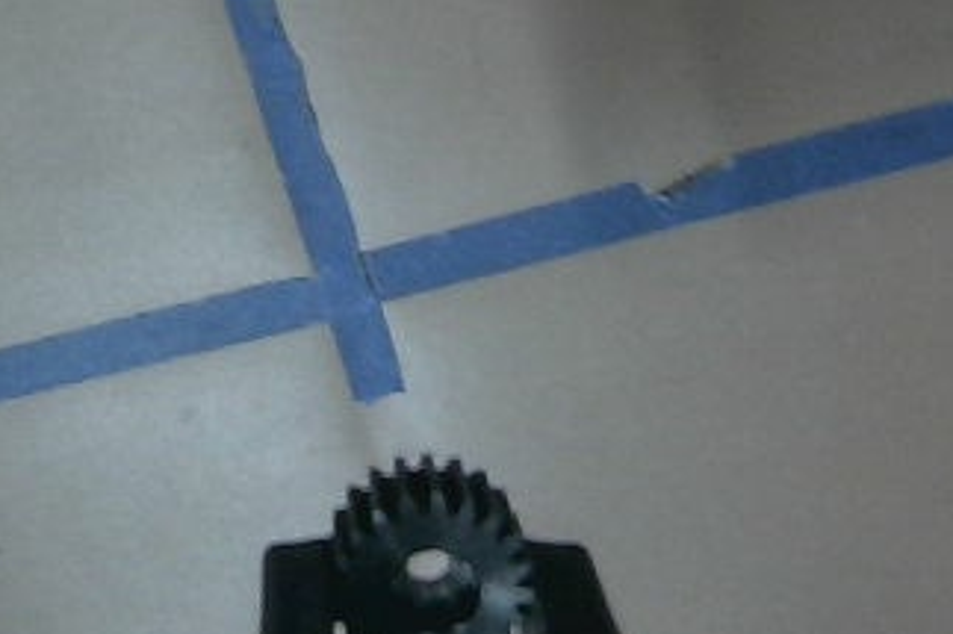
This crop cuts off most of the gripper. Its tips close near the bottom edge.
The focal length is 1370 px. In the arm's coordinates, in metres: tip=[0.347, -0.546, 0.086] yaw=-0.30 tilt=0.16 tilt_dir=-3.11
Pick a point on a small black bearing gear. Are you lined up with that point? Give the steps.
Small black bearing gear: at (426, 547)
Going straight down, the gripper lands at: (425, 629)
Gap right in the picture ≈ 0.001 m
Gap up in the picture ≈ 0.015 m
Picture right, in the arm's axes = (cos(yaw), sin(yaw)) = (cos(-0.30), sin(-0.30)) = (0.955, -0.296)
Picture up, in the arm's axes = (-sin(yaw), cos(yaw)) = (0.296, 0.955)
Move = gap right * picture right + gap up * picture up = 0.001 * (0.955, -0.296) + 0.015 * (0.296, 0.955) = (0.005, 0.014) m
New position = tip + move = (0.347, -0.546) + (0.005, 0.014) = (0.352, -0.532) m
Distance to move = sqrt(0.005^2 + 0.014^2) = 0.015 m
Lined up (within 0.02 m)? 0.015 < 0.02, so yes
